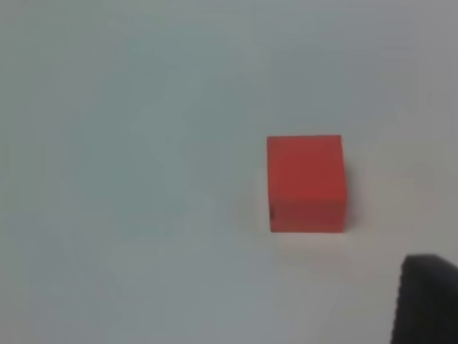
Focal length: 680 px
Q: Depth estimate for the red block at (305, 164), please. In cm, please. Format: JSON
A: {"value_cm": 35.9}
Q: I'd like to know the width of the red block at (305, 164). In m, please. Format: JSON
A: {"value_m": 0.039}
